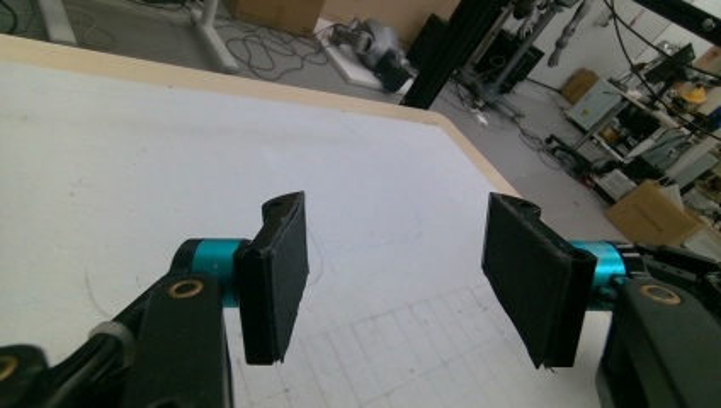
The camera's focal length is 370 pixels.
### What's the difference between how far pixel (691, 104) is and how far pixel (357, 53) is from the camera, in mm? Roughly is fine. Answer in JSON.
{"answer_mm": 905}

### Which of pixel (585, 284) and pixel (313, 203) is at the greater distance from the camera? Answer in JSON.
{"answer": "pixel (313, 203)"}

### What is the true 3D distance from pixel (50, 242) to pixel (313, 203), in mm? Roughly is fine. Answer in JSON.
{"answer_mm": 177}

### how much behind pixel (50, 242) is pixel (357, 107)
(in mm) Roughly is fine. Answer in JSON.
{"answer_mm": 308}

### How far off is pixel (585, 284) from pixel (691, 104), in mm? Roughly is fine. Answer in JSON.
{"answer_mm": 4458}

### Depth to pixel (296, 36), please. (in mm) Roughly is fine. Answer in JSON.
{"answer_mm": 2336}

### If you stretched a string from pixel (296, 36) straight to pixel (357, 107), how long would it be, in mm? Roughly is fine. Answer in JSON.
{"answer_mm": 2095}

